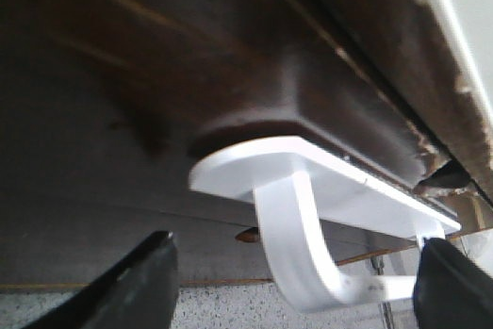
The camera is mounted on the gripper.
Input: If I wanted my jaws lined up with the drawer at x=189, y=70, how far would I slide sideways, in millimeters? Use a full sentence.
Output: Lining my fingers up with the drawer at x=189, y=70 takes a sideways move of 17mm to the left.
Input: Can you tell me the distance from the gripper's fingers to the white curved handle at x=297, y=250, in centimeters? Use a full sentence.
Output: Measured at the fingertips, my distance to the white curved handle at x=297, y=250 is 1cm.
